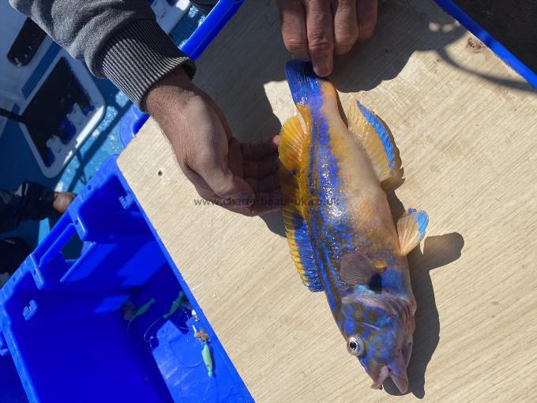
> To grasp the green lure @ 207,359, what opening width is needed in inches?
0.4
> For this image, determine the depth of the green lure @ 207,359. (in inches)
33.8
